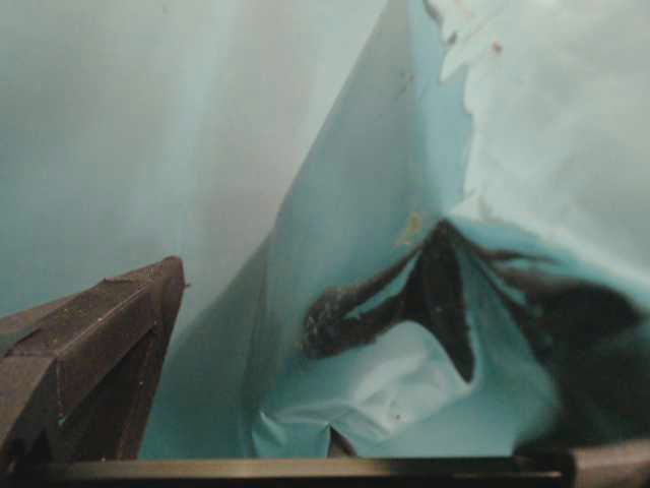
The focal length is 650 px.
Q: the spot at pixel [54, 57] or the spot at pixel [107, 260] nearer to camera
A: The spot at pixel [107, 260].
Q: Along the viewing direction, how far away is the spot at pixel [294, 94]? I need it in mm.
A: About 217mm.
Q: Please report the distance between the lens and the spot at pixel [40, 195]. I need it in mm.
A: About 176mm.
